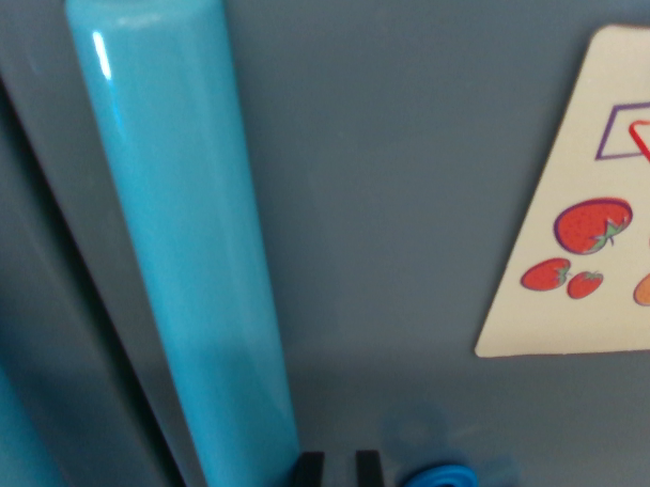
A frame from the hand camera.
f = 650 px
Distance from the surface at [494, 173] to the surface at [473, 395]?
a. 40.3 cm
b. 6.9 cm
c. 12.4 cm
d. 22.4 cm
b. 6.9 cm
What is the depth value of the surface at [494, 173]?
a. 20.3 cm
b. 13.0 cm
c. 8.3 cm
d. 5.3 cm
b. 13.0 cm
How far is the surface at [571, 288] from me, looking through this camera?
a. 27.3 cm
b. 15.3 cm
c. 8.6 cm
b. 15.3 cm
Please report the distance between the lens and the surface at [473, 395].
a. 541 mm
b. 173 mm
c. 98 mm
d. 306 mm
b. 173 mm
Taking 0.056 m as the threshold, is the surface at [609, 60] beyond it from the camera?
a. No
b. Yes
b. Yes
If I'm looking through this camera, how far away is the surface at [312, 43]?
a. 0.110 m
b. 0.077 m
a. 0.110 m
